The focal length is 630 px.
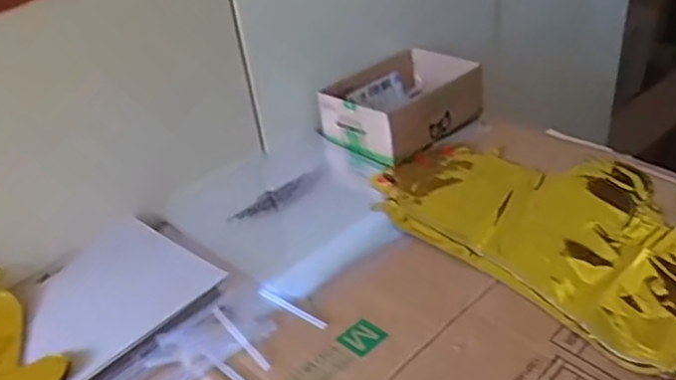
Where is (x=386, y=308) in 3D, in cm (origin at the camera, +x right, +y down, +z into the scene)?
(4.5, 10.6, 56.2)

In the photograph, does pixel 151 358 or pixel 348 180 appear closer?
pixel 151 358

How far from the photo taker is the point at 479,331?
0.53 m

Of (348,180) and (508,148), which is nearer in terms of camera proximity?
(508,148)

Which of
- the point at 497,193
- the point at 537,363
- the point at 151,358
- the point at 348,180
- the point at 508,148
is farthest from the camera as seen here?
the point at 348,180

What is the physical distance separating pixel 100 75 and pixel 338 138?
27.6 cm

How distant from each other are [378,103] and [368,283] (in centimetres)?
35.7

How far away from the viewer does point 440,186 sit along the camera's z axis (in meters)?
0.71

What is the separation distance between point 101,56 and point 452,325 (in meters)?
0.46

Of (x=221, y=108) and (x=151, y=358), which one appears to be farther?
(x=221, y=108)

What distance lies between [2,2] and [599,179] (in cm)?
60.4

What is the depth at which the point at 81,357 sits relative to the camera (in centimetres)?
55.3

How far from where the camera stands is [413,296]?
0.57 metres

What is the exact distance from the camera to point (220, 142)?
0.80 metres

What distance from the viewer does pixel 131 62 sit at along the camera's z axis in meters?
0.72

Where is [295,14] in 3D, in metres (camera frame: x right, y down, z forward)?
(-0.072, -0.320, 1.183)

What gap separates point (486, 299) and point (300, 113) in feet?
1.29

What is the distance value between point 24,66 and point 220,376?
1.242 ft

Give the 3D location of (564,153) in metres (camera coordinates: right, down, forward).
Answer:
(0.283, -0.045, 0.758)

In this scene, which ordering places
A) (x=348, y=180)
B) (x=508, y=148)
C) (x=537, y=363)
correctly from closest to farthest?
(x=537, y=363) < (x=508, y=148) < (x=348, y=180)

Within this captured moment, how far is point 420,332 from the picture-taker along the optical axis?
0.54m

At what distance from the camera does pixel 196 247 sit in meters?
0.67

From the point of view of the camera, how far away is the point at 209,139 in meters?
0.79
